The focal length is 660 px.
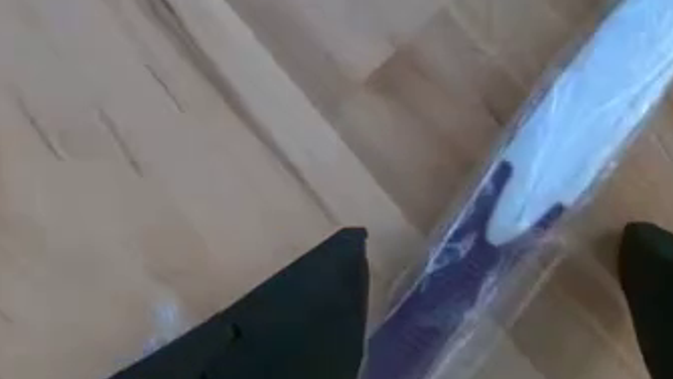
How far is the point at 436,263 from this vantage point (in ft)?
0.308

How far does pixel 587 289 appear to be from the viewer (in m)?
0.095

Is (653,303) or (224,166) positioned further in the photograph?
(224,166)

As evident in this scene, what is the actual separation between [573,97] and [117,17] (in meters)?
0.074

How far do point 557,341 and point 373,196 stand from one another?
36mm

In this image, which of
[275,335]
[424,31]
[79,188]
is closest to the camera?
[275,335]

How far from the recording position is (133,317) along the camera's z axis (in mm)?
118

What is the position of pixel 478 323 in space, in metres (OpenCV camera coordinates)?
(0.022, 0.021, 0.100)

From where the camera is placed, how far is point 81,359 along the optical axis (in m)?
0.122

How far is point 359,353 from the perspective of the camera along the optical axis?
0.321 feet

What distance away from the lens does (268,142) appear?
4.21 inches

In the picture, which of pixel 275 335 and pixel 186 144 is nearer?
pixel 275 335

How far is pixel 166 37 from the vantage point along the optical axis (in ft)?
0.360

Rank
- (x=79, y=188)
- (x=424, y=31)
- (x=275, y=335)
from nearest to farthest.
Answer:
(x=275, y=335)
(x=424, y=31)
(x=79, y=188)

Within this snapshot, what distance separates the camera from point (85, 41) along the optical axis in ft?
0.374

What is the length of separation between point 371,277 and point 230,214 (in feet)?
0.082

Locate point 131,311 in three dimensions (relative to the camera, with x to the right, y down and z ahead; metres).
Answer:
(-0.033, 0.020, 0.118)

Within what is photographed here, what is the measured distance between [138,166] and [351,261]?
42 mm

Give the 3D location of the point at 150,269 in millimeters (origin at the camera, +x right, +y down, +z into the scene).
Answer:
(-30, 13, 116)

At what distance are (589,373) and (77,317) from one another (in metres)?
0.085

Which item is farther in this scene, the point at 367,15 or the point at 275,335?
the point at 367,15

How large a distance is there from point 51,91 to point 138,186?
0.022 m

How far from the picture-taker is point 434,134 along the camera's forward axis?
0.099 meters
